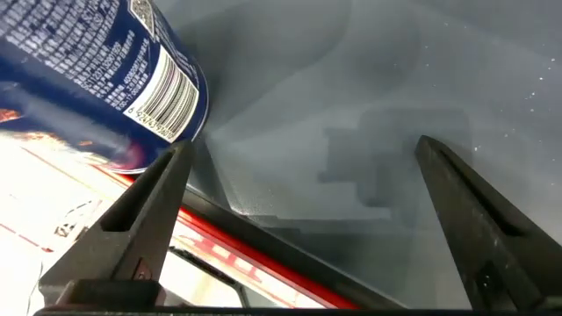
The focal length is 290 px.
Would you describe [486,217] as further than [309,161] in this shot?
No

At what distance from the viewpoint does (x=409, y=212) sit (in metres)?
0.12

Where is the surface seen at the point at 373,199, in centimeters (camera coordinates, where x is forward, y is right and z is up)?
(12.2, 3.8, -1.7)

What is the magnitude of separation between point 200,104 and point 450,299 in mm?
128

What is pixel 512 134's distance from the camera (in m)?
0.13

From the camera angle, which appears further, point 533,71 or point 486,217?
point 533,71

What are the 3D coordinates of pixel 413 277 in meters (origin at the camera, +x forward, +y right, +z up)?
(0.116, 0.052, -0.047)

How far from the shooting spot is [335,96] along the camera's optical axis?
13.4 cm

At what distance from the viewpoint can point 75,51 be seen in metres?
0.07

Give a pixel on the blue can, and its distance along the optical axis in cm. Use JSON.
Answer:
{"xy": [97, 79], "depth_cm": 7.8}

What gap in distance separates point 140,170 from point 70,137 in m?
0.04

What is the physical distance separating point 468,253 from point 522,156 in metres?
0.07

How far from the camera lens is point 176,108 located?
111 millimetres

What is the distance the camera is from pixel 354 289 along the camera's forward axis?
0.12m

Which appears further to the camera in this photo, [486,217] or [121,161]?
[121,161]

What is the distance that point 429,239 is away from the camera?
0.12 meters

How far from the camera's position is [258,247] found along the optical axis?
12.9 centimetres

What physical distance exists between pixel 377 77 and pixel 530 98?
0.07m
